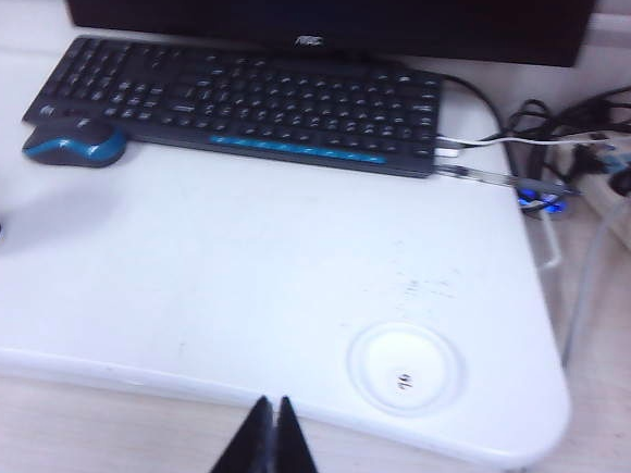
<question>quick check: the flat white disc near (405, 366) or the blue mouse near (74, 145) closer to cam?</question>
<answer>The flat white disc</answer>
<question>How wide should I open the fingers to get around the flat white disc near (405, 366)? No need to be exact.</question>
<answer>0.08 m</answer>
